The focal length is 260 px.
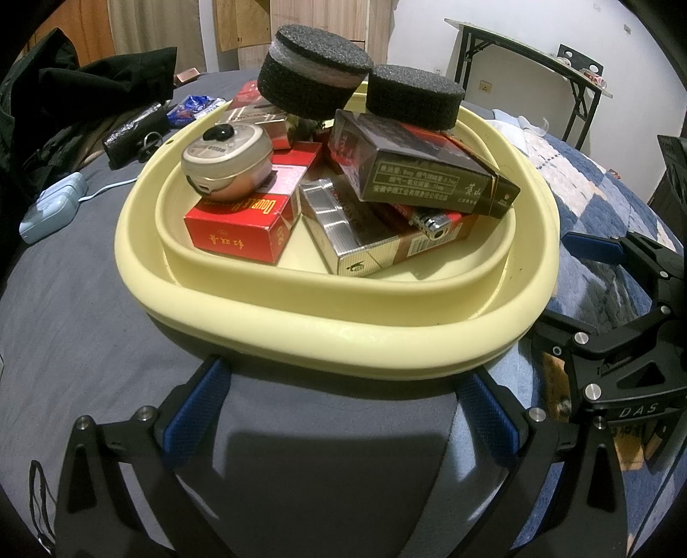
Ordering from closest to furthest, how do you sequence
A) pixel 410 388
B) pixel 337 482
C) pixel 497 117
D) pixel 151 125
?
pixel 337 482 < pixel 410 388 < pixel 151 125 < pixel 497 117

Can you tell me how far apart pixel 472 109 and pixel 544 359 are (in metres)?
0.36

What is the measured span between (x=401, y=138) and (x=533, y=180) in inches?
4.02

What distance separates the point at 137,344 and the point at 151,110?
0.25m

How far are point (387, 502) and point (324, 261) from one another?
11.3 centimetres

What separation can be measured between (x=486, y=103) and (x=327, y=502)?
2.08 metres

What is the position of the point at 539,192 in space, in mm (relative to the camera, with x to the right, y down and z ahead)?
(120, -54, 120)

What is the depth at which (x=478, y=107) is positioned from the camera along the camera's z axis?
1.003 ft

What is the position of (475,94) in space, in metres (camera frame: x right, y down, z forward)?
(0.938, -1.288, 1.312)

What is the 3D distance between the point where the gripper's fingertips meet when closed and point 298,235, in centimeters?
6.3

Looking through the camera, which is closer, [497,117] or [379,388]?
[379,388]

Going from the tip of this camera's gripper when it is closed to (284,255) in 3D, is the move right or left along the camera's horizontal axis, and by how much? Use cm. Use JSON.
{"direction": "left", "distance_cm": 2.7}

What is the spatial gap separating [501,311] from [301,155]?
5.17 inches

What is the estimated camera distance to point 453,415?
9.9cm

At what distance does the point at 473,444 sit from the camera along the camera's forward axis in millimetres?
89

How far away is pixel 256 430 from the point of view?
3.74 inches

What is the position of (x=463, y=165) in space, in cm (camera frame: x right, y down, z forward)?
(5.3, -5.0, 9.7)

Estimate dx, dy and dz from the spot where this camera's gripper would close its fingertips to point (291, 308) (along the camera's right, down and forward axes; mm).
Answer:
(-17, -25, -35)

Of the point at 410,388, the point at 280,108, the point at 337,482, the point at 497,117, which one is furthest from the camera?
the point at 497,117

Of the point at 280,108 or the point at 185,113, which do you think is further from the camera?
the point at 185,113

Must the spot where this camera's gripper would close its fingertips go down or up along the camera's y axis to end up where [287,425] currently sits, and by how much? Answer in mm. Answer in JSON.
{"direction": "down", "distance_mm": 24}

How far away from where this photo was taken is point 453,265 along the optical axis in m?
0.13

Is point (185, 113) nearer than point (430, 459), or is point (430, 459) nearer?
point (430, 459)

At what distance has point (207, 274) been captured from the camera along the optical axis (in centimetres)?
9.8

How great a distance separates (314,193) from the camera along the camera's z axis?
0.408 feet

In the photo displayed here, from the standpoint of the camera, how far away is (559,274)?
135 millimetres

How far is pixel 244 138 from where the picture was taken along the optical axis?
10.3cm
